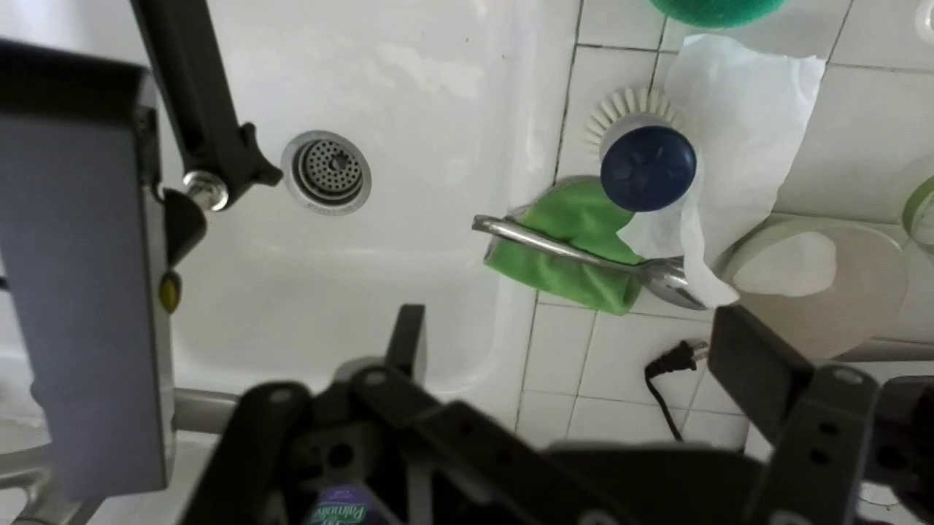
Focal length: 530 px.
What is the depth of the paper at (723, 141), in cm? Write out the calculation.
True size: about 13.9 cm
Opposite edges: (684, 256), (754, 51)
Size in pixels = sqrt((754 - 684)^2 + (256 - 51)^2) = 217 px
Depth = focal length * true size / size in pixels = 530 * 13.9 / 217 = 33.9 cm
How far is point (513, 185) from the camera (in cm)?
42.6
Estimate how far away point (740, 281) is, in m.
0.429
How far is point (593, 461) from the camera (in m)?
0.092
